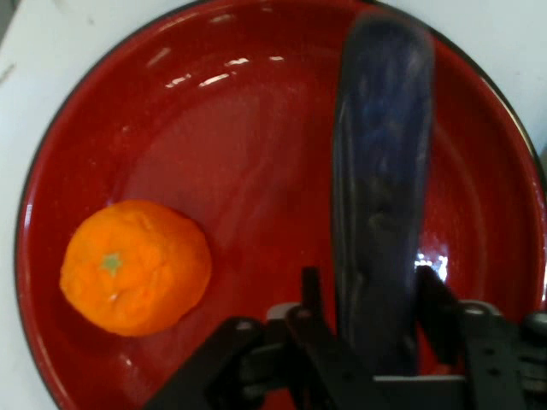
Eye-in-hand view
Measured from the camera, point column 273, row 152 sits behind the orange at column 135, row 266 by 0.057 m.
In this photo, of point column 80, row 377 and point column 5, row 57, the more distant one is point column 5, row 57.
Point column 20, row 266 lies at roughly 0.233 m from the camera.
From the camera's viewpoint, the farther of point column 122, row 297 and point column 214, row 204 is point column 214, row 204.
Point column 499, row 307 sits 0.240 m from the camera.
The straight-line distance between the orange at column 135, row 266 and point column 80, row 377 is 0.070 m.
